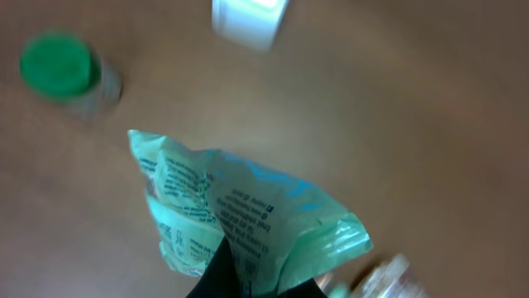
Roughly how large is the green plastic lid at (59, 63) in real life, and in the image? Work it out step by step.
True size ≈ 6.5 cm
Edges: (44, 93), (74, 36)
Size in the image = √((74 - 44)² + (93 - 36)²) = 64 px
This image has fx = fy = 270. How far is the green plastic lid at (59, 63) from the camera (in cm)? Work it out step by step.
Distance = focal length × true size / size in the image = 270 × 6.5 / 64 = 27.4 cm
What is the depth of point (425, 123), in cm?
40.5
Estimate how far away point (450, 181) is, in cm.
40.0
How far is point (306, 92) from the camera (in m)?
0.387
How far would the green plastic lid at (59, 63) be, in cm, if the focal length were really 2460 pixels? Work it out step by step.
Distance = focal length × true size / size in the image = 2460 × 6.5 / 64 = 249.8 cm
